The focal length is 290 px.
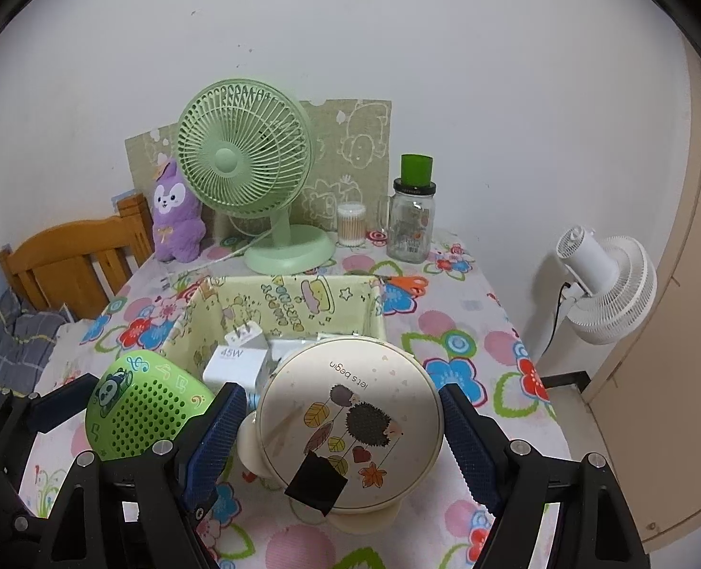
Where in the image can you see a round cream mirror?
(348, 424)

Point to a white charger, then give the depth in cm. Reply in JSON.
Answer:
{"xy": [231, 360], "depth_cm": 25.2}

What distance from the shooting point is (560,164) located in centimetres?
52.8

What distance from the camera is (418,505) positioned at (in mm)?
194

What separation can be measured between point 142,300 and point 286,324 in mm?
321

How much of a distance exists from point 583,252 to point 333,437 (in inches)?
25.21

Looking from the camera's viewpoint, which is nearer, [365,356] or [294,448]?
[294,448]

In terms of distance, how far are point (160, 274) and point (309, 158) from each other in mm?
392

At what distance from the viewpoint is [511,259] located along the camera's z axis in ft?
2.23

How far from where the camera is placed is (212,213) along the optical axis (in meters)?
0.60

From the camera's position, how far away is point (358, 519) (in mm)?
78

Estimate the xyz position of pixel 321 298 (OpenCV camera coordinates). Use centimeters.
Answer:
(-3.1, 1.5, 31.3)

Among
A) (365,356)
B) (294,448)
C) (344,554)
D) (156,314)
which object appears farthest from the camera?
(156,314)

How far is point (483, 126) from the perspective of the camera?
0.50m

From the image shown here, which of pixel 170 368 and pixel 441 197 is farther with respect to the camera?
pixel 441 197

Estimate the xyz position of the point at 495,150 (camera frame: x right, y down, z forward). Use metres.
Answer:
(0.313, -0.295, 0.531)

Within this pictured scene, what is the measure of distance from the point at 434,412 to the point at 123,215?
75.0 cm

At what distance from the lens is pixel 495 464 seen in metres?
0.06

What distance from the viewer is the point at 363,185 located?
0.58 metres
